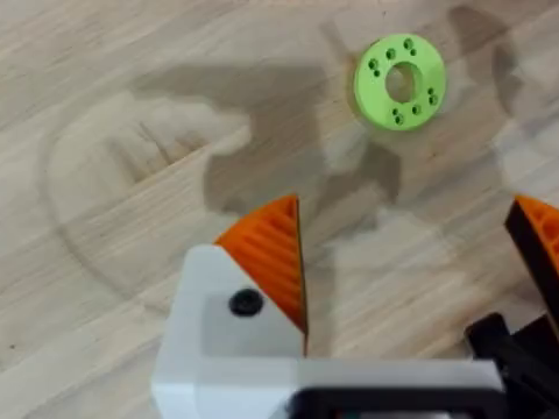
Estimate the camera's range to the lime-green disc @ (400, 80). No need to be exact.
0.41 metres
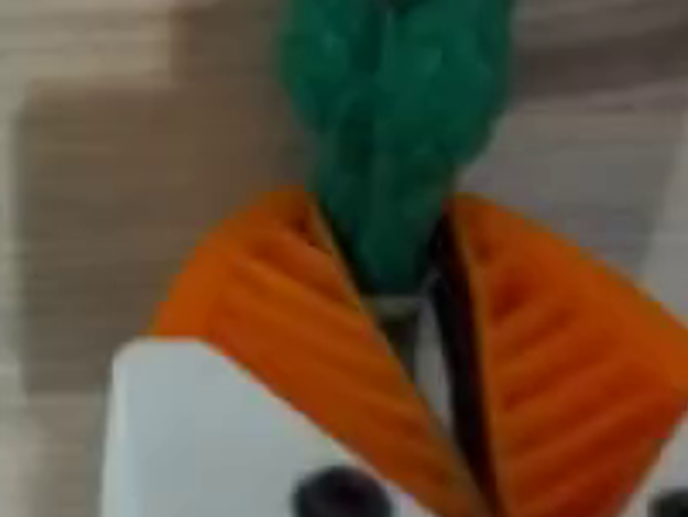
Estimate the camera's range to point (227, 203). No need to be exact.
0.19 metres
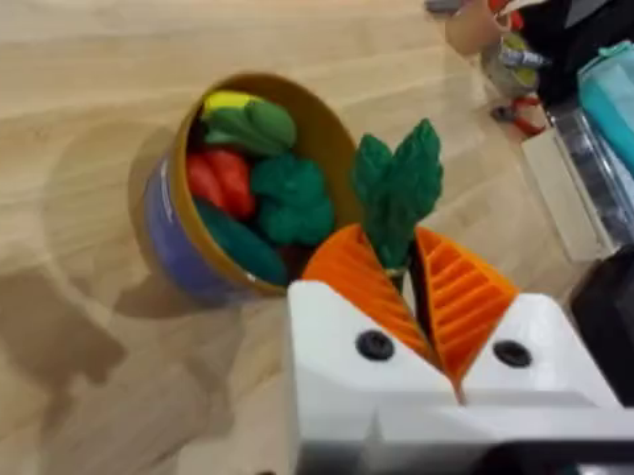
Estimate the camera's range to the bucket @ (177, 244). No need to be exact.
0.27 metres
